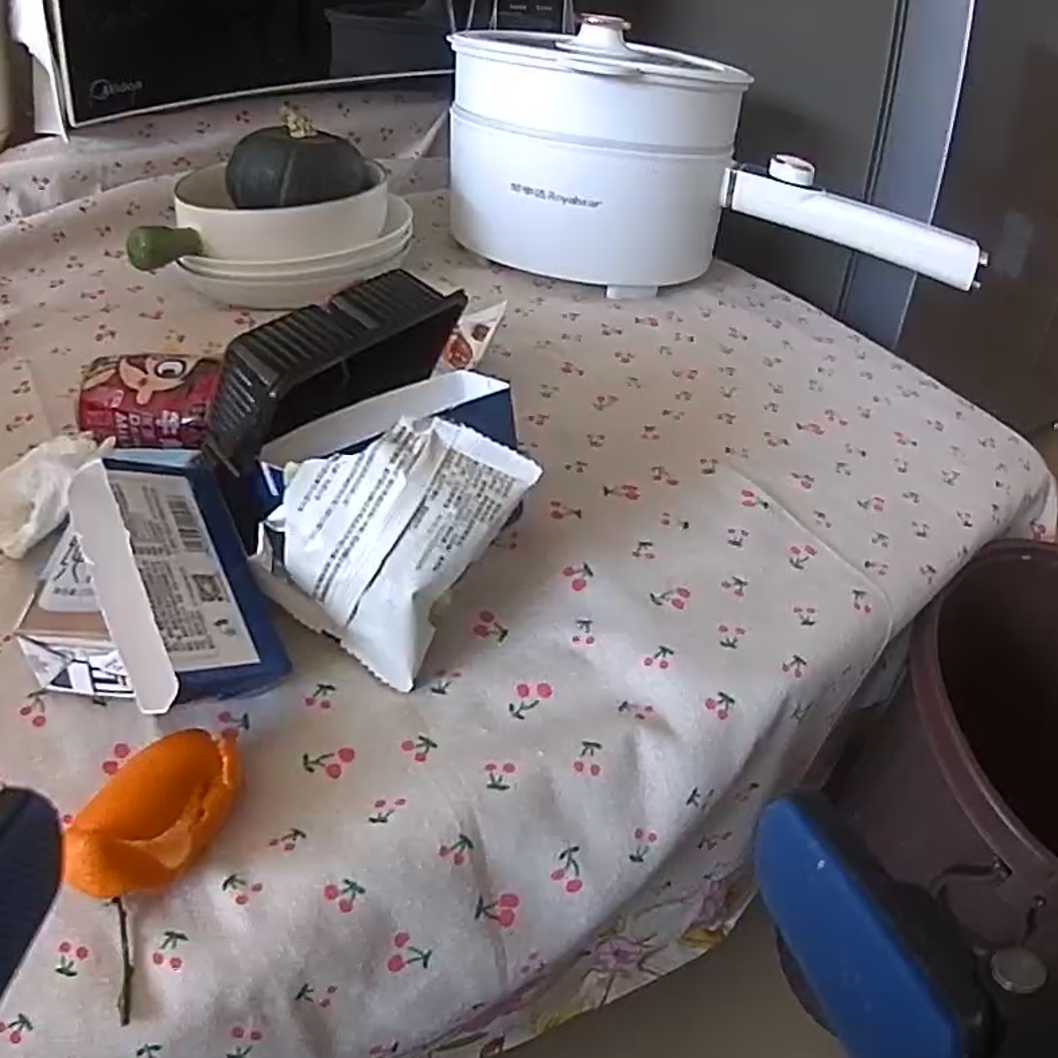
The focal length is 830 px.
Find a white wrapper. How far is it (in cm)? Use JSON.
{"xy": [409, 525], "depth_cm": 28.3}
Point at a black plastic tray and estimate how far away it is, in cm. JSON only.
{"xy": [341, 365], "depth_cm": 29.8}
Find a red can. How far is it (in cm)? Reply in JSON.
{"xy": [147, 391], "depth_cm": 38.8}
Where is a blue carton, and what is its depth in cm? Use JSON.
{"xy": [187, 580], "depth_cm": 28.2}
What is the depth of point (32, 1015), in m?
0.208
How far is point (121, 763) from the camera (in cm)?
28.2
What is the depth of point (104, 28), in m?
0.495
